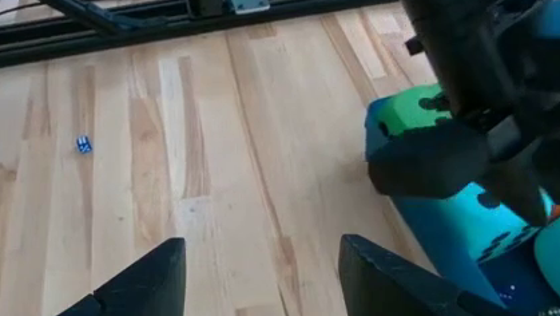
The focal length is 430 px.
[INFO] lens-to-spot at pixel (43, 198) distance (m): 0.451
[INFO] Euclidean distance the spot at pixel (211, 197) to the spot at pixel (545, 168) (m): 0.293
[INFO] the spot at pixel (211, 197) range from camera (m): 0.458
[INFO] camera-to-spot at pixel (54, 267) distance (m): 0.401
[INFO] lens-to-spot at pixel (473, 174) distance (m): 0.238
